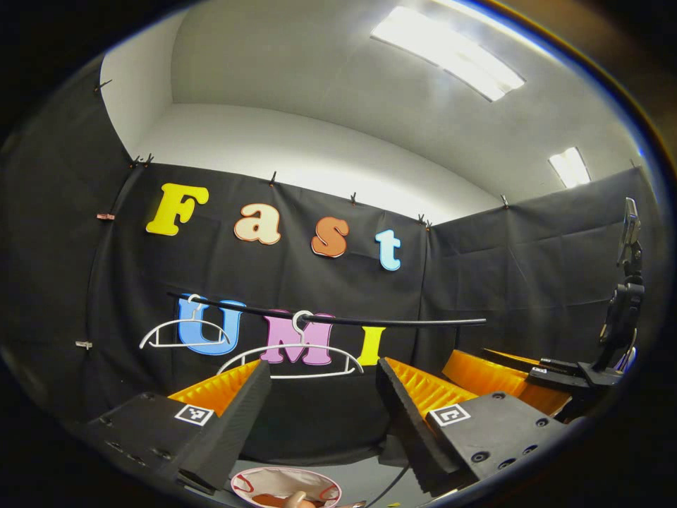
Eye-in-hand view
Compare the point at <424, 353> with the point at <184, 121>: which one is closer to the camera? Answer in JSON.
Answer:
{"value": "point at <424, 353>"}
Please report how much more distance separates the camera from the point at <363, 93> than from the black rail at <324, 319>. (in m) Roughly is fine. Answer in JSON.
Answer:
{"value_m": 1.2}
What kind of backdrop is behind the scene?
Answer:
Black cloth hung around the area, with colorful letters on it.
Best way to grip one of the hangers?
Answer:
By its hook or neck, gently.
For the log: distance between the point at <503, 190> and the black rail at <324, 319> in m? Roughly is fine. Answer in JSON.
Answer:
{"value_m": 3.5}
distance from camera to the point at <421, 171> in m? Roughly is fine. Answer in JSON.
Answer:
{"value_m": 2.2}
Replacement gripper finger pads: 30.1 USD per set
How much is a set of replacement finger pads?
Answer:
A set costs 30.1 USD.
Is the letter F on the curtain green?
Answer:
No, the F is yellow.
